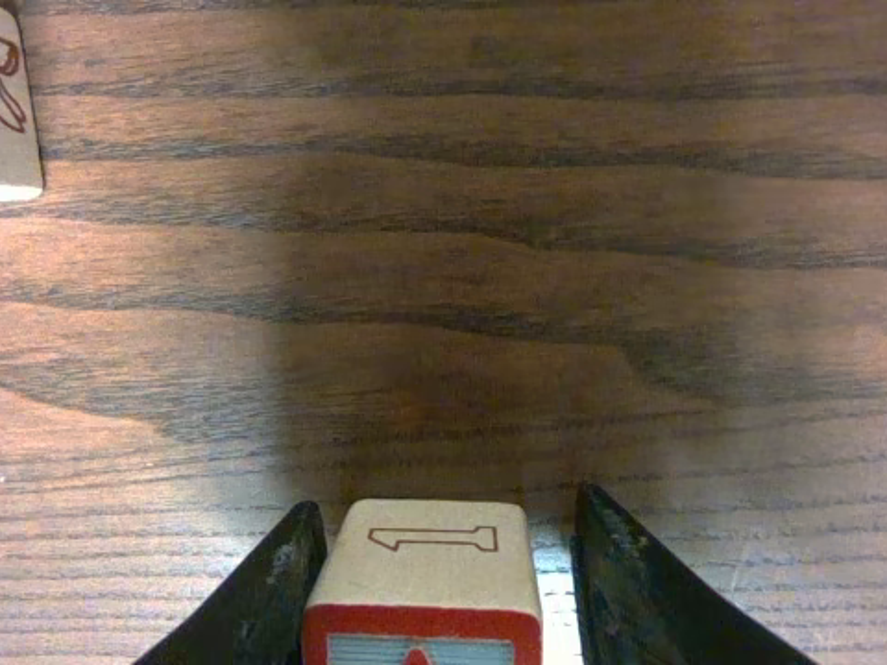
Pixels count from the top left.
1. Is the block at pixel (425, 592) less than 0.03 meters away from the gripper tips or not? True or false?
True
